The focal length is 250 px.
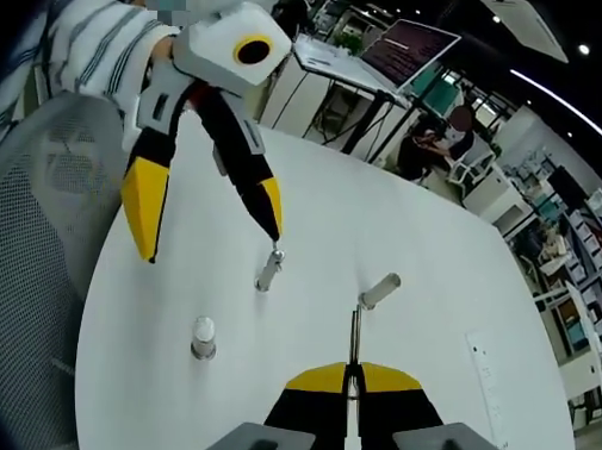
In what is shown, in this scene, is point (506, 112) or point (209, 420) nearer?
point (209, 420)

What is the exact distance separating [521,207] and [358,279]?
12.108ft

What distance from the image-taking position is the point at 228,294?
0.850 ft

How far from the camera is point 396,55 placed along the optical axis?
22.10 inches

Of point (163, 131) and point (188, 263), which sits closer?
point (163, 131)

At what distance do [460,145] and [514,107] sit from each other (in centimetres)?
420.4

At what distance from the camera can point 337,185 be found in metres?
0.49

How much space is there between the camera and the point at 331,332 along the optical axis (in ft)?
0.90

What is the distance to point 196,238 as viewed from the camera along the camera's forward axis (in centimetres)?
28.9

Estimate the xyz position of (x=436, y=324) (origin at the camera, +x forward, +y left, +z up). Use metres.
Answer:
(0.344, -0.218, -0.160)

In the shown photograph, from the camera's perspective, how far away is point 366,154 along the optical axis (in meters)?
2.05

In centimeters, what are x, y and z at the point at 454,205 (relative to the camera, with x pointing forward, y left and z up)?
(72.2, -50.0, 7.7)

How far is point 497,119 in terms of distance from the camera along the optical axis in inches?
161.67

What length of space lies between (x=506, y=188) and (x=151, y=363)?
3487 mm

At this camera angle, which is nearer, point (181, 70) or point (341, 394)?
point (341, 394)

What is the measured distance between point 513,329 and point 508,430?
11.28 inches

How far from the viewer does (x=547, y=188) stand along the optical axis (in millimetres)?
2288

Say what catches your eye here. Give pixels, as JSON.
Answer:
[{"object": "cotter pin", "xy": [354, 337]}]
